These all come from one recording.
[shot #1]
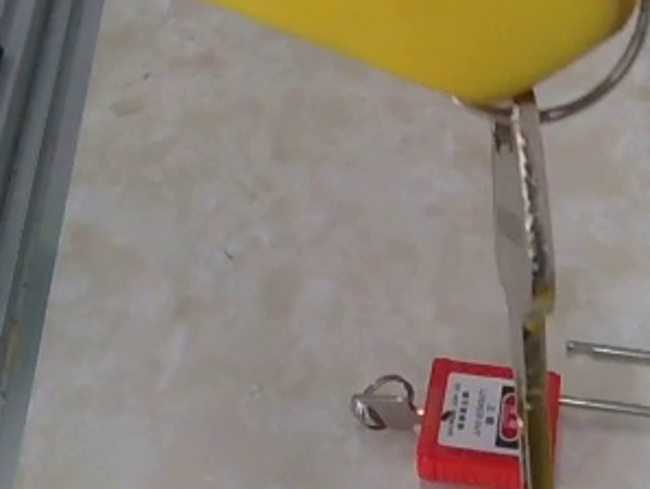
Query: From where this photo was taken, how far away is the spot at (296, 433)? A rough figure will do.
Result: 32 cm
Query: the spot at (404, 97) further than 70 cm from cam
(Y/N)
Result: N
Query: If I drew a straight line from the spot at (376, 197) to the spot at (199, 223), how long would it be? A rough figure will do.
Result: 8 cm
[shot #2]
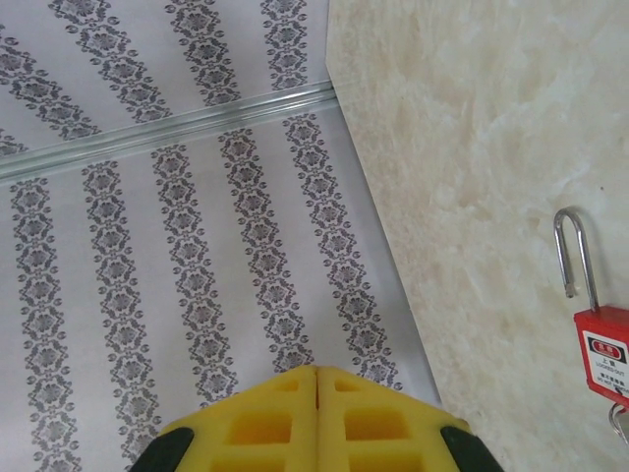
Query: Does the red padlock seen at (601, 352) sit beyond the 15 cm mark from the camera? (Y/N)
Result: Y
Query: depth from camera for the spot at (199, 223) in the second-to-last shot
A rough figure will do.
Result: 38 cm
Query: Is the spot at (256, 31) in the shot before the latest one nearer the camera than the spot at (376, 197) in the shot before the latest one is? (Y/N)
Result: N
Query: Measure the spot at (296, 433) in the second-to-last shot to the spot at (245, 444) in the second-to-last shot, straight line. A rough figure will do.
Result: 2 cm
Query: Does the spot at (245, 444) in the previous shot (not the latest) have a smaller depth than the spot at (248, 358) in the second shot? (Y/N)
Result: Y
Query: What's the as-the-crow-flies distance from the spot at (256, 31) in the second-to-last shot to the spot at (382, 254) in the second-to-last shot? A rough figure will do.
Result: 17 cm
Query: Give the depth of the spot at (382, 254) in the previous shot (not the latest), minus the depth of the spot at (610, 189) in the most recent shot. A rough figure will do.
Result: 16 cm
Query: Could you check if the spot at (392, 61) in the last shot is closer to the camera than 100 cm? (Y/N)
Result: Y
